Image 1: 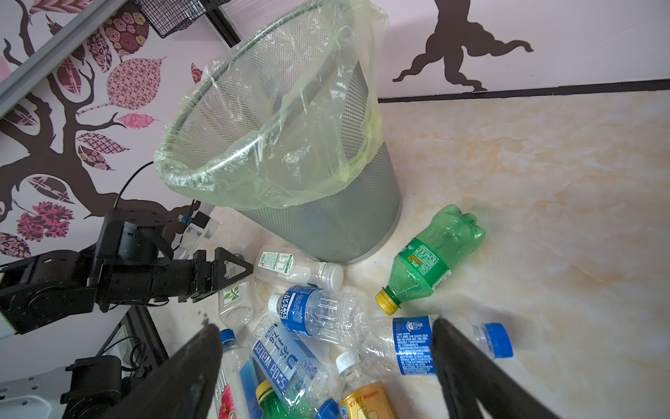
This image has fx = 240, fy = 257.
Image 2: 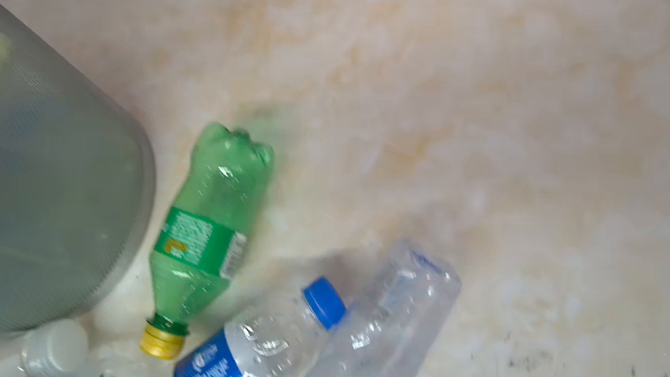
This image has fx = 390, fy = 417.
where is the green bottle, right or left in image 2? left
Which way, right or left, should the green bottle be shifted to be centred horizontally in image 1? left
